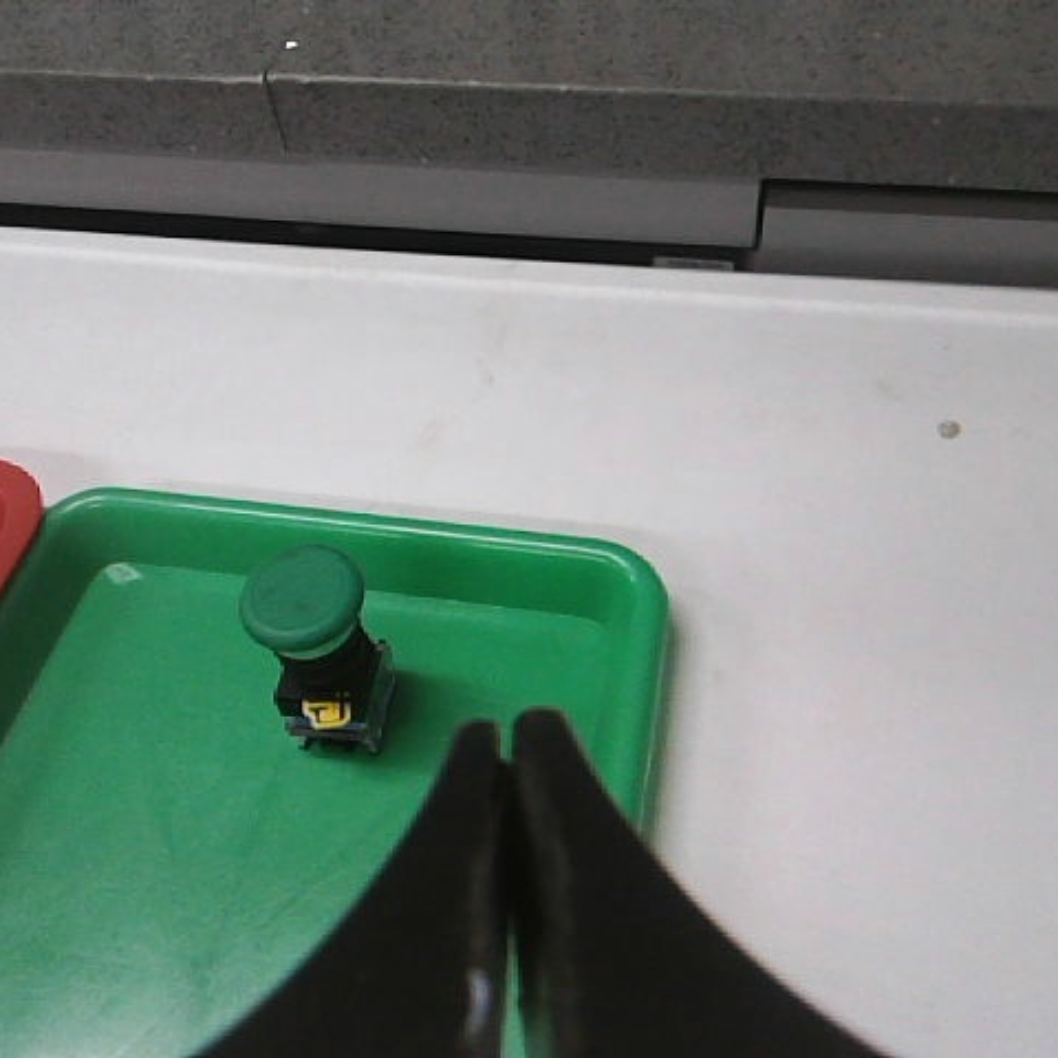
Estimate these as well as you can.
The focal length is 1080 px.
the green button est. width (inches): 1.5
